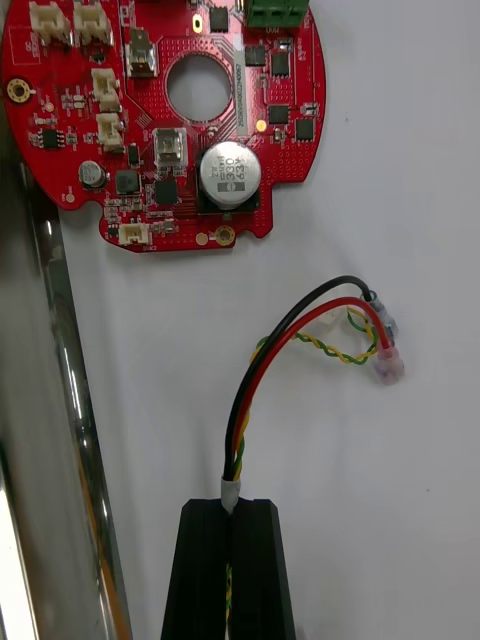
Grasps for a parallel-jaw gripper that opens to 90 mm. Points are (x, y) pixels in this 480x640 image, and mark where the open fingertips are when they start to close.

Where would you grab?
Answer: [[32, 124], [186, 119]]

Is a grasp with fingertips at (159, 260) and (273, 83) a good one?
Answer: Yes

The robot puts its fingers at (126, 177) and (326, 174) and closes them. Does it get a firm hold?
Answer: Yes

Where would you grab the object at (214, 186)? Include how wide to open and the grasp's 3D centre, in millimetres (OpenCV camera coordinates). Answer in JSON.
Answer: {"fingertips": [[166, 147], [283, 213]], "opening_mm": 38, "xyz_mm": [-1, -40, 113]}

